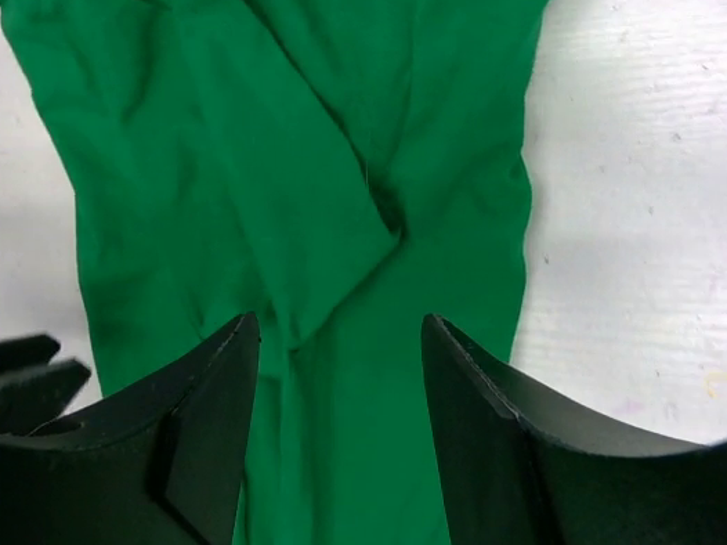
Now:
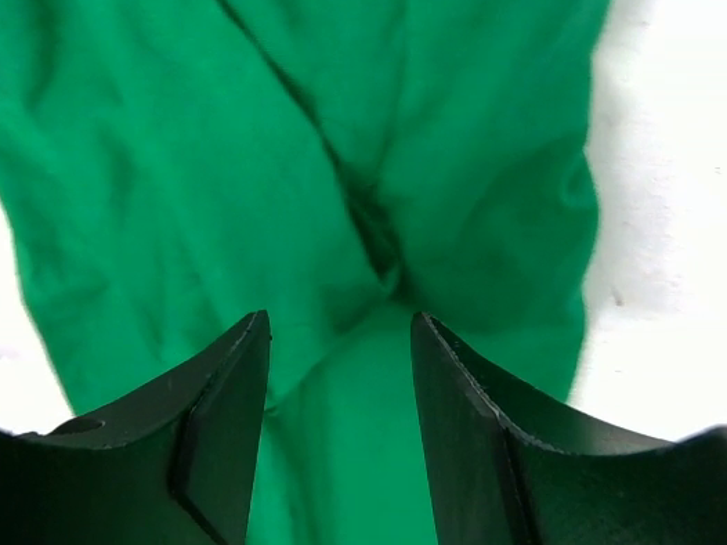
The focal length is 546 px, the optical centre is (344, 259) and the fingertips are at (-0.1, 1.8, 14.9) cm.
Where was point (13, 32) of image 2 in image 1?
[122, 66]
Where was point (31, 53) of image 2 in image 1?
[132, 81]
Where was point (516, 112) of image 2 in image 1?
[478, 125]
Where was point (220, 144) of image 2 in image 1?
[275, 147]
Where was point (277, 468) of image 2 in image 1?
[295, 401]
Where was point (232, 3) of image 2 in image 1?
[292, 54]
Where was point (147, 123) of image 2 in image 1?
[222, 131]
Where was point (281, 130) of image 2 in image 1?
[321, 138]
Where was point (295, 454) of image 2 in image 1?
[308, 393]
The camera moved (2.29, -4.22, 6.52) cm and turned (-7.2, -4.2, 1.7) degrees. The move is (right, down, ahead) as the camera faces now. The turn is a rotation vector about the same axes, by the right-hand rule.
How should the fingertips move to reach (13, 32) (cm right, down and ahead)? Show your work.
Same point in image 1: (122, 66)
Lens distortion: small
Without the rotation = (122, 66) rotated by (7.2, 4.2, -1.7) degrees = (150, -2)
Shift in x = 150 − 13 = 137 px
Pixels from centre = 150 − 344 = -194 px
Depth = (focal length × move right − pixels from centre × move ahead) / shift = (546 × 2.29 − (-194) × 6.52) / 137 = (1250.34 − (-1264.88)) / 137 = 2515.22 / 137 = 18.4 cm
Right of the camera ≈ -11.4 cm
Down from the camera ≈ -7.7 cm
Offset = (right, down, depth) − fingertips = (-11.4, -7.7, 18.4) − (-0.1, 1.8, 14.9) = (-11.3, -9.5, 3.5) cm
If I closed now, would that point be between the fingertips? no
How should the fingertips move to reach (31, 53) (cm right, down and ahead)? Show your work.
Same point in image 1: (132, 81)
Lens distortion: small
Without the rotation = (132, 81) rotated by (7.2, 4.2, -1.7) degrees = (161, 13)
Shift in x = 161 − 31 = 130 px
Pixels from centre = 161 − 344 = -183 px
Depth = (focal length × move right − pixels from centre × move ahead) / shift = (546 × 2.29 − (-183) × 6.52) / 130 = (1250.34 − (-1193.16)) / 130 = 2443.5 / 130 = 18.8 cm
Right of the camera ≈ -11.0 cm
Down from the camera ≈ -7.2 cm
Offset = (right, down, depth) − fingertips = (-11.0, -7.2, 18.8) − (-0.1, 1.8, 14.9) = (-10.9, -9.0, 3.9) cm
If I closed now, would that point be between the fingertips? no
